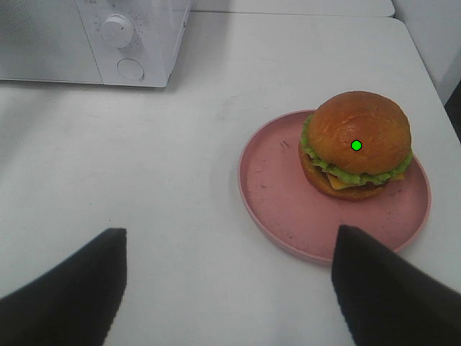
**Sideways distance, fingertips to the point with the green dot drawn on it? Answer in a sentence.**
The left-right offset of the point with the green dot drawn on it with respect to the end effector is 130 mm right.

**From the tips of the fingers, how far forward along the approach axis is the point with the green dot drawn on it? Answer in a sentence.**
Along the gripper's pointing direction, the point with the green dot drawn on it lies ahead of the fingertips by 235 mm.

